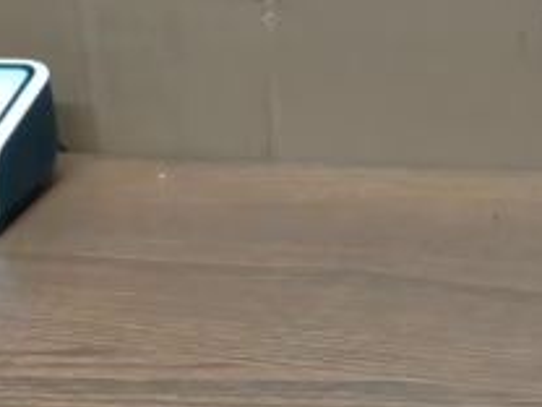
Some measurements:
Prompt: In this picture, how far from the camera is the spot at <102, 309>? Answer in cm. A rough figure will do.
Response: 48 cm

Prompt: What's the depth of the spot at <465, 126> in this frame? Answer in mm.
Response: 614 mm

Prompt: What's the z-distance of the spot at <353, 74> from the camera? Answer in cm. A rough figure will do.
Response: 62 cm

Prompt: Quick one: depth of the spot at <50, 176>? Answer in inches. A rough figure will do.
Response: 26 in

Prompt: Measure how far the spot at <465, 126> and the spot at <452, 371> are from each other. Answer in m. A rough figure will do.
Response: 0.25 m

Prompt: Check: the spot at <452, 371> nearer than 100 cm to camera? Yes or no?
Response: yes

